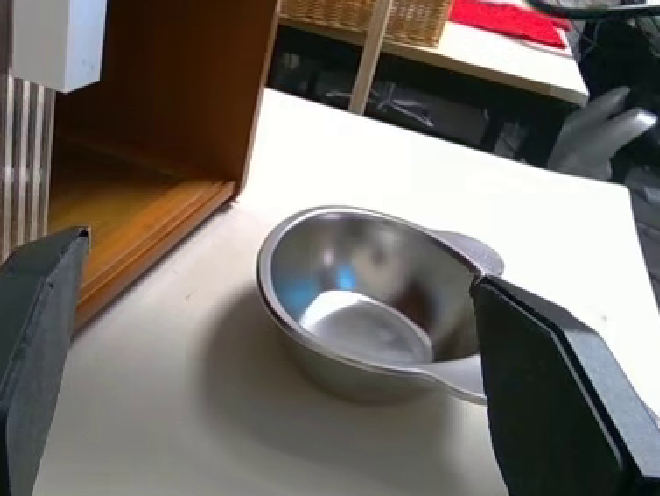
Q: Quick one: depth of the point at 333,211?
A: 392 millimeters
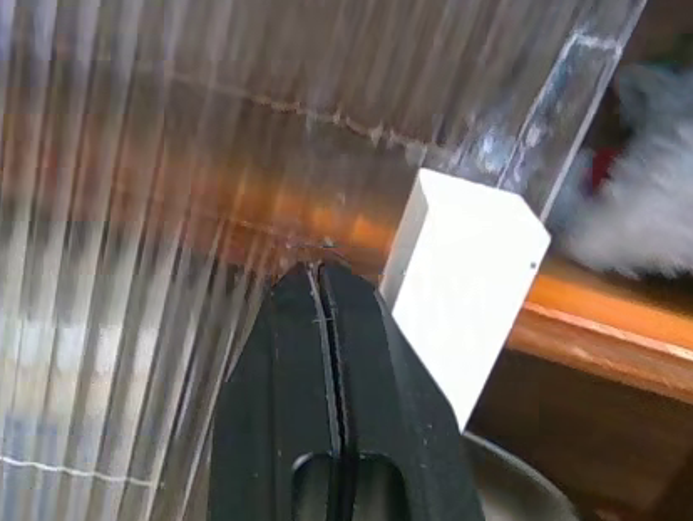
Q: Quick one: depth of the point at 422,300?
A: 104 millimeters
